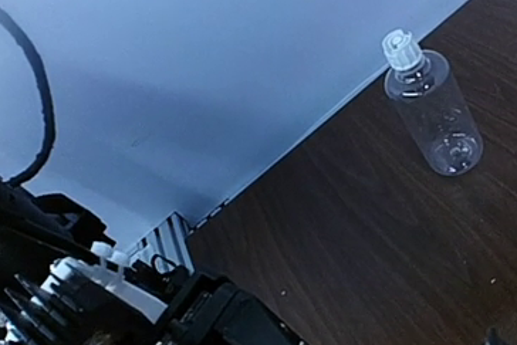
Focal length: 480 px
Does the white cap near (402, 51) have to shift right or left so it's in the horizontal middle of the photo? Answer: left
Which direction must the plain bottle near (421, 87) be moved, horizontally, to be centred in the photograph? Answer: left
Fingers open to 6.1 inches. Is the plain bottle near (421, 87) too wide for them? (Y/N) Answer: N.
